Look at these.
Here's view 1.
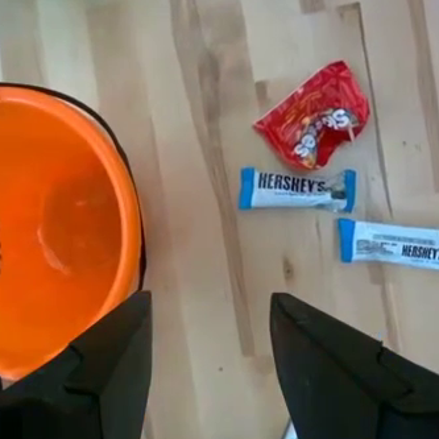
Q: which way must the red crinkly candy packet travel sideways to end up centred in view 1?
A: left
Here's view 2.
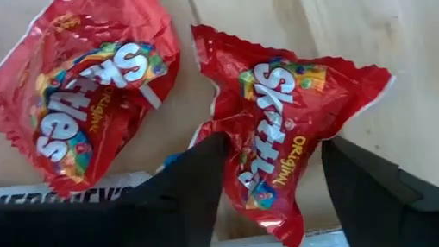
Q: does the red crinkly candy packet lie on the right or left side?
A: left
